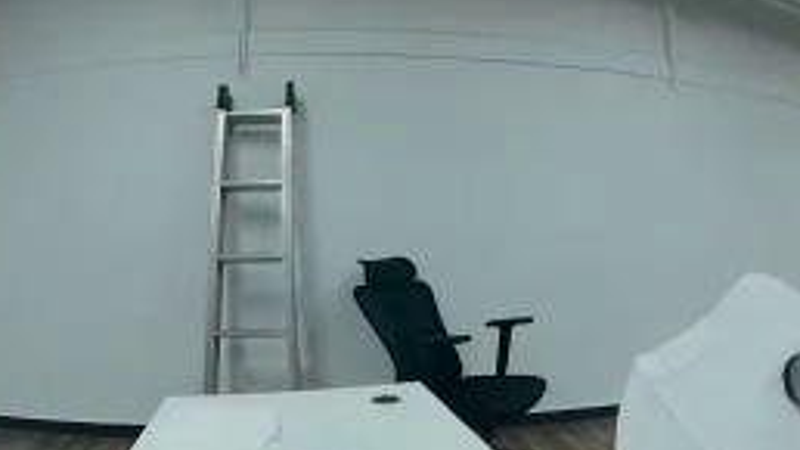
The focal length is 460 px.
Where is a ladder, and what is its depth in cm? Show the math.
Pixel: (231, 122)
Endpoints: (212, 238), (293, 238)
Apparent size = 293 - 212 = 81 px
Physical size ~ 39.3 cm
Depth = focal length * physical size / apparent size = 460 * 39.3 / 81 = 223.2 cm
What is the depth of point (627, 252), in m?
2.370
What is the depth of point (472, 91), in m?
2.239
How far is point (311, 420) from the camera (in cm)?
85.4
